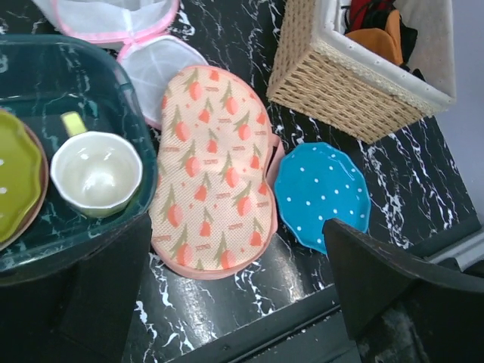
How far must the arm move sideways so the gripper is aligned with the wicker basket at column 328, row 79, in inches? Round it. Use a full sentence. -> Compared with the fingertips, the wicker basket at column 328, row 79 sits off to the side by 5 in to the right.
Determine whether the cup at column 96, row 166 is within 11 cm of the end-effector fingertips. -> No.
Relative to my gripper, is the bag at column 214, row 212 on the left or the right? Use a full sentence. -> To grasp the bag at column 214, row 212, the jaws have to slide left.
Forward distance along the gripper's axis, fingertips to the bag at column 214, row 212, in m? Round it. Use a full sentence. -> The approach depth from the fingertips to the bag at column 214, row 212 is about 0.16 m.
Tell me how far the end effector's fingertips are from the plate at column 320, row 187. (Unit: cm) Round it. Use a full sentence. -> Measured from the fingertips, the plate at column 320, row 187 is 40 cm away.
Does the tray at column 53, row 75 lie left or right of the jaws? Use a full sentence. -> Aligning the TCP with the tray at column 53, row 75 requires a shift to the left.
